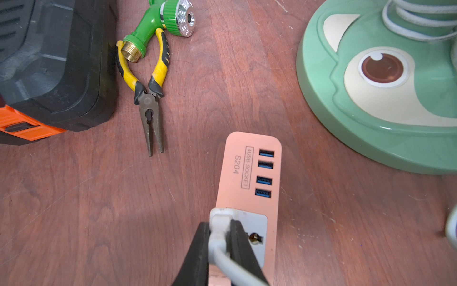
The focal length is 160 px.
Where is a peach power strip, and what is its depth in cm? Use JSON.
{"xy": [248, 192], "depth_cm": 13.4}
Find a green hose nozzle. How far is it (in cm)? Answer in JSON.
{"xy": [170, 14], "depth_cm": 20.8}
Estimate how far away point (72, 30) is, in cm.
16.2
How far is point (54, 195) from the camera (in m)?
0.185
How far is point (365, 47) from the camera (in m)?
0.166
